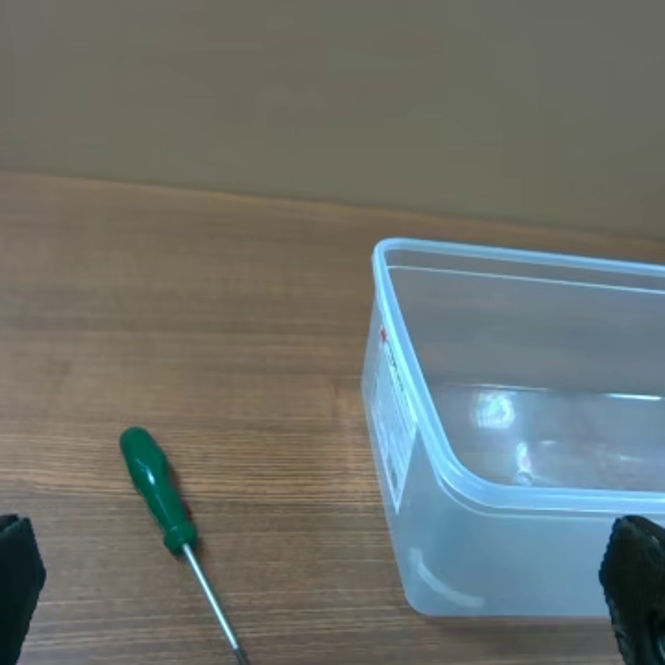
For alignment with the container @ (593,390), the direction of travel is right.
Moving straight along its axis, the tool tip reaches the level of the green screwdriver @ (150,471) after 15.7 cm.
The TCP must translate sideways to align with the green screwdriver @ (150,471), by 8.4 cm to the left.
The container @ (593,390) lies ahead of the gripper tips, along the gripper axis, by 27.5 cm.
